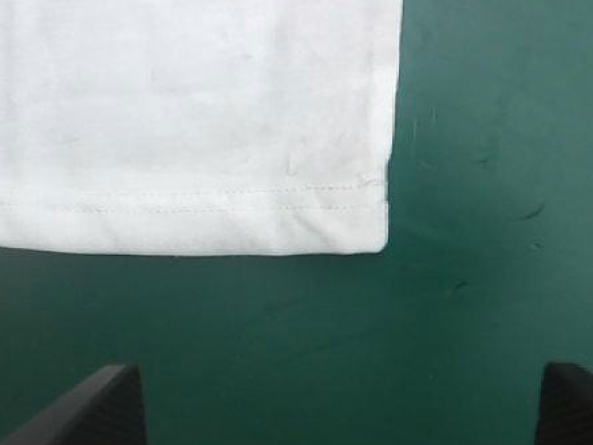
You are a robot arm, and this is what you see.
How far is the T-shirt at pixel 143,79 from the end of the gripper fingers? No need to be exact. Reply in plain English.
That's about 14 cm.
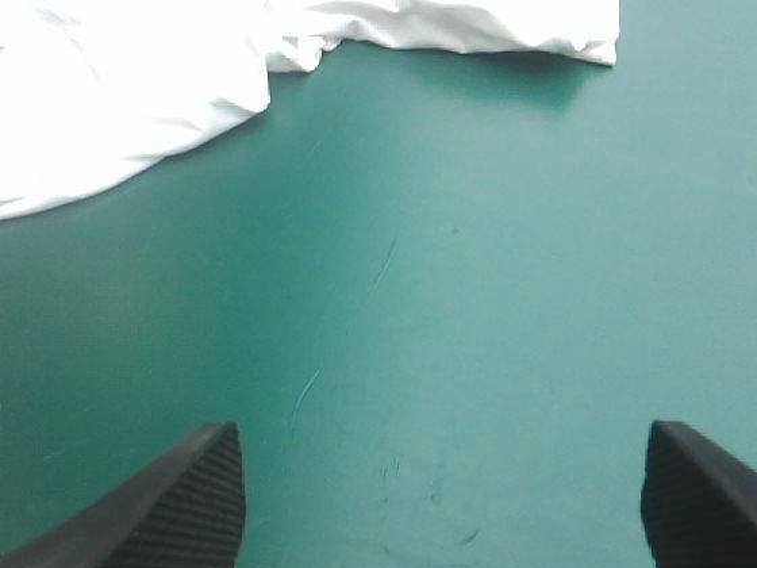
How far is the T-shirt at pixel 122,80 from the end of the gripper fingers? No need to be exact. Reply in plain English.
That's about 36 cm.
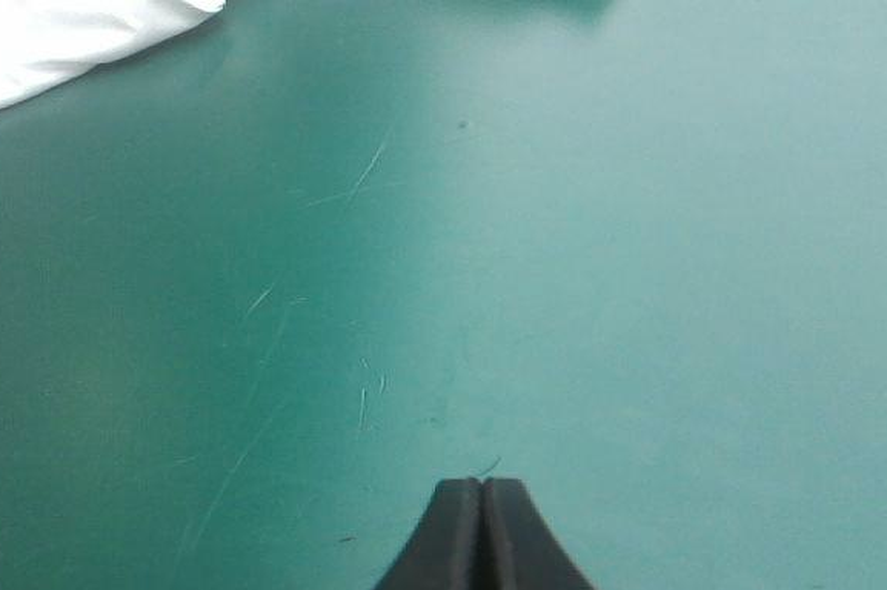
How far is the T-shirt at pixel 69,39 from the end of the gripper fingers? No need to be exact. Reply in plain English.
That's about 33 cm.
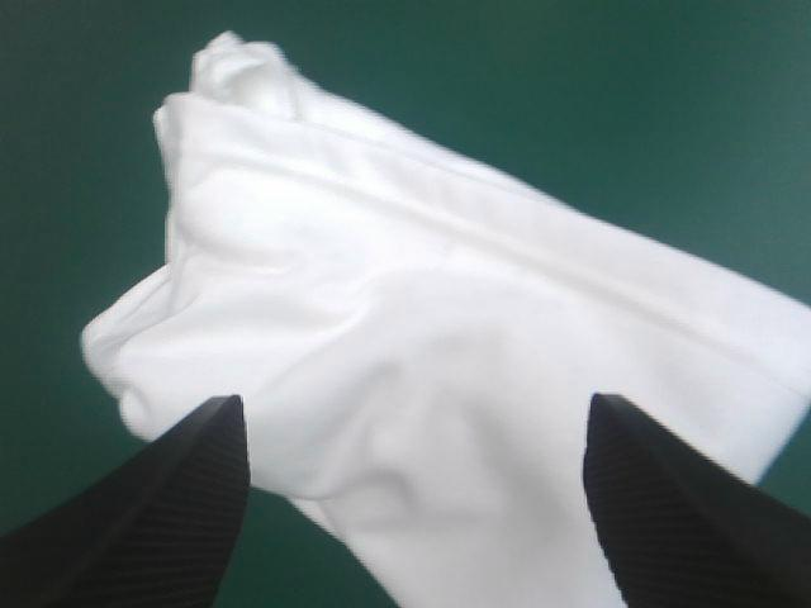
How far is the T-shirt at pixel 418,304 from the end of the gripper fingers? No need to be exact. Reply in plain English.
That's about 13 cm.
